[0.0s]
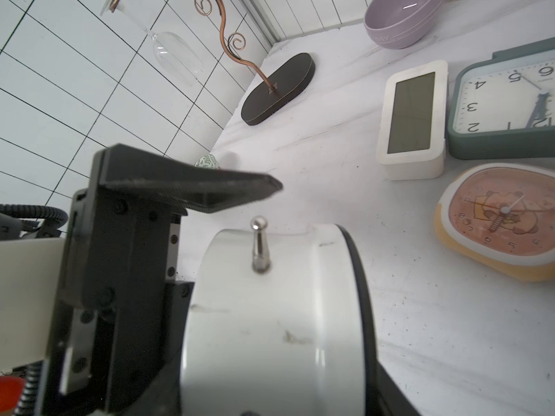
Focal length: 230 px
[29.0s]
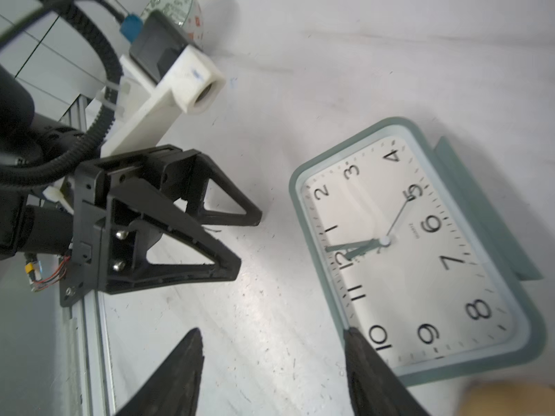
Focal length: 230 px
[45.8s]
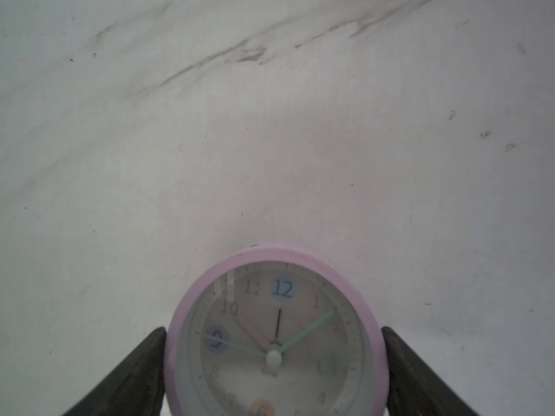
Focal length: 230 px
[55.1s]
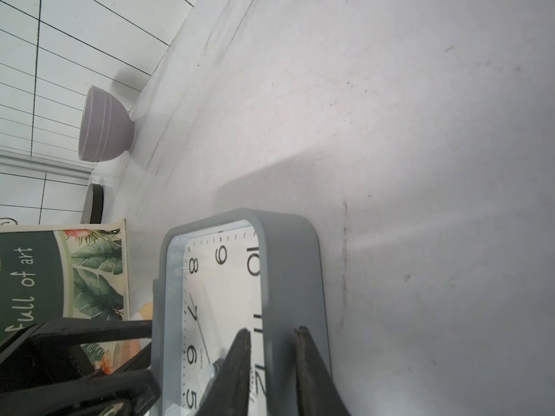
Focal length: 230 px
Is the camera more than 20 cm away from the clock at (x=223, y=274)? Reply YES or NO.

NO

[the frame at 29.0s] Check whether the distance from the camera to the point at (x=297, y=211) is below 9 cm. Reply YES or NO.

NO

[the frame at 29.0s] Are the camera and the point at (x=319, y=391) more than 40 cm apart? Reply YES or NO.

NO

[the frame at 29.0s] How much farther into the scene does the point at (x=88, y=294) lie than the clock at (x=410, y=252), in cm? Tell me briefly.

Roughly 17.5 cm.

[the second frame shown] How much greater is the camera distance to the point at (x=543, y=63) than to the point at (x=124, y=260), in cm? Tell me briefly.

Roughly 3.1 cm farther from the camera.

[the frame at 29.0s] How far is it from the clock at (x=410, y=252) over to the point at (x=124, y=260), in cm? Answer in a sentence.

It comes to 18.0 cm.

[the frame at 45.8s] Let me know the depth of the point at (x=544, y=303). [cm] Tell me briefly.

Approximately 11.2 cm.

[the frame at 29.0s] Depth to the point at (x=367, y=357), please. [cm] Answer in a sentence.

It's about 7.8 cm away.

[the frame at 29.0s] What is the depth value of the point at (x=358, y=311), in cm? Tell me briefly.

16.5 cm or so.

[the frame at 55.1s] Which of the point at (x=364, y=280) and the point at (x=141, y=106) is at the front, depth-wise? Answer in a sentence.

The point at (x=364, y=280) is nearer.

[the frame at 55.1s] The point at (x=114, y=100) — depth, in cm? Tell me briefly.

Looks like 37.0 cm.

